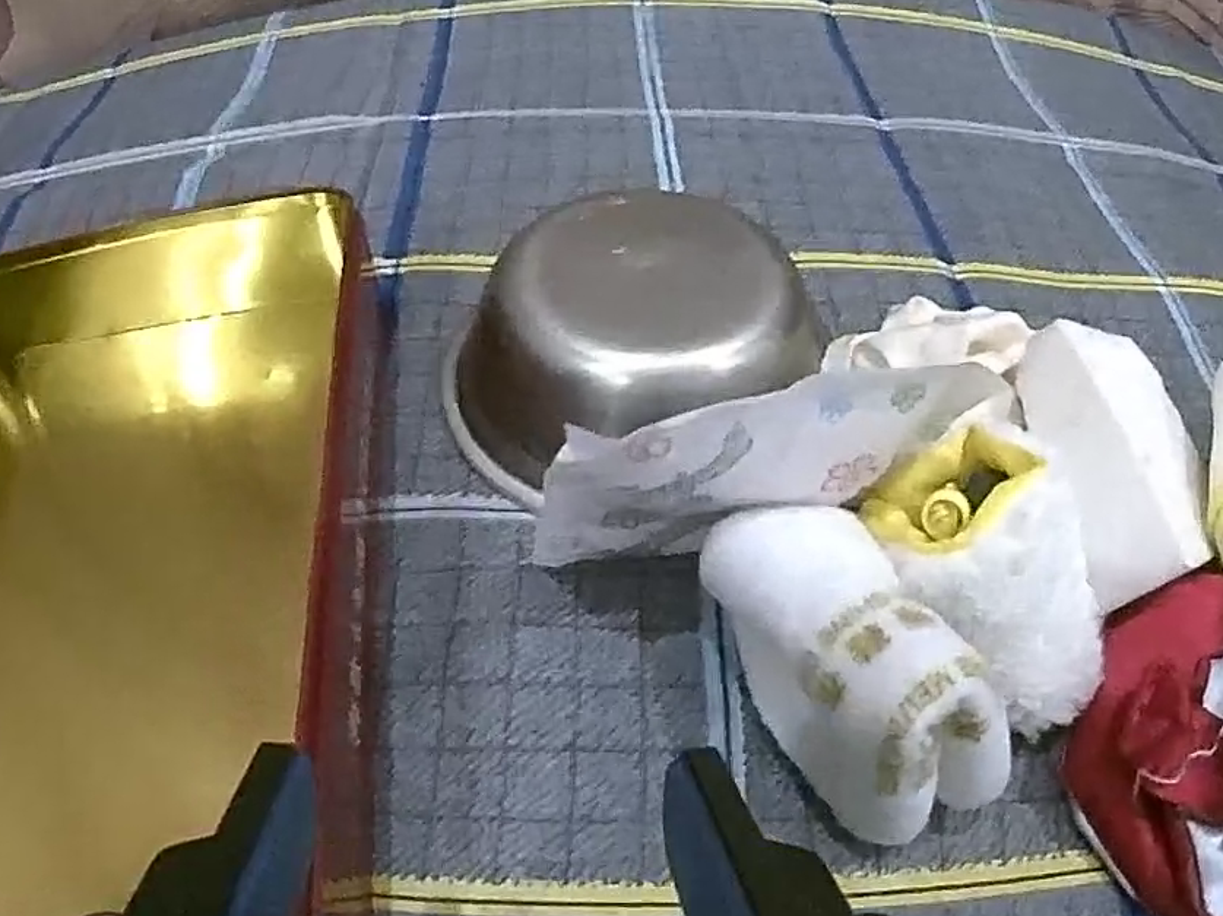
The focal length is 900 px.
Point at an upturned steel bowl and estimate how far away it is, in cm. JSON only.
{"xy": [631, 348], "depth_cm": 23.0}
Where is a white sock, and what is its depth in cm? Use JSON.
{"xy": [868, 684], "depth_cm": 14.5}
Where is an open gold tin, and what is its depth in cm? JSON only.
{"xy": [34, 569], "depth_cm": 25.6}
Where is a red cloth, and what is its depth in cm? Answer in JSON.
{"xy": [1157, 712], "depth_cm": 15.0}
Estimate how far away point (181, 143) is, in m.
0.396
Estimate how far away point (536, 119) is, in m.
0.373
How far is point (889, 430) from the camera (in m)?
0.180
